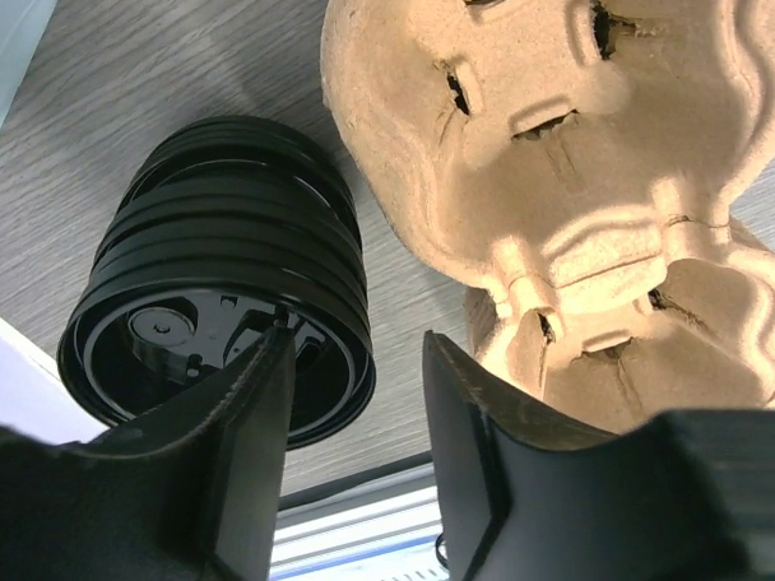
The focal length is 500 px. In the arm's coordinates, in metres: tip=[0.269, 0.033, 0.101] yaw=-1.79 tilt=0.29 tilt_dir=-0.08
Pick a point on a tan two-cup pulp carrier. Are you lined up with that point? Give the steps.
Tan two-cup pulp carrier: at (555, 129)
Spot straight below the gripper: (357, 339)
Offset right in the image: about 0.062 m
Offset up in the image: about 0.049 m
Image right, in the arm's axes = (cos(yaw), sin(yaw)) = (cos(-1.79), sin(-1.79)) = (-0.217, -0.976)
Image up, in the arm's axes = (-sin(yaw), cos(yaw)) = (0.976, -0.217)
Move = offset right * image right + offset up * image up = 0.062 * (-0.217, -0.976) + 0.049 * (0.976, -0.217) = (0.034, -0.071) m
New position = tip + move = (0.269, 0.033) + (0.034, -0.071) = (0.303, -0.038) m
Distance to move = sqrt(0.034^2 + (-0.071)^2) = 0.079 m
Lined up (within 0.02 m)? 0.079 >= 0.02, so no
